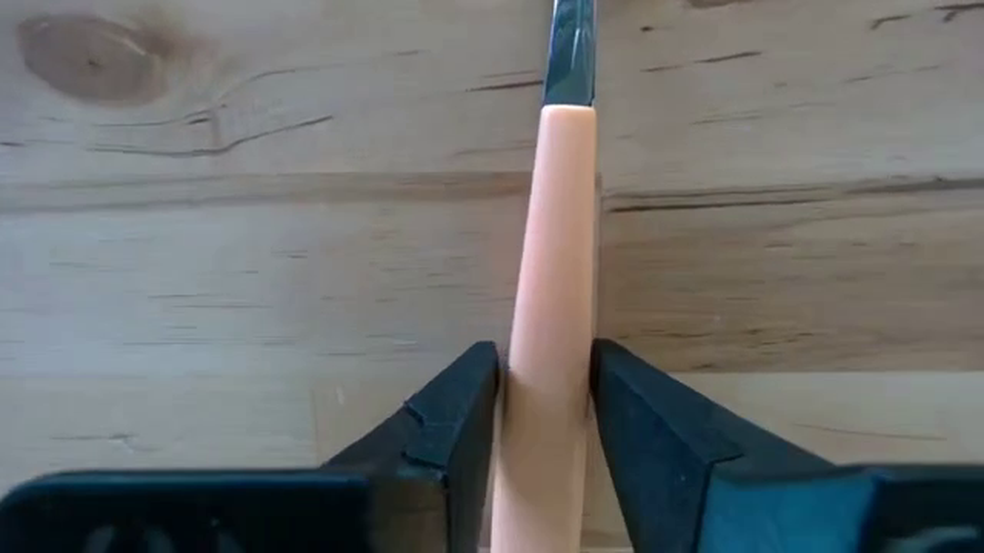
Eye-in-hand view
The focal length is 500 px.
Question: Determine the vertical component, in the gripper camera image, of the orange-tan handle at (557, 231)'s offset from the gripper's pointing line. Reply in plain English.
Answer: Just 3.1 cm up.

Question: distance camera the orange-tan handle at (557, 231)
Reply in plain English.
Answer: About 9.4 cm from the camera.

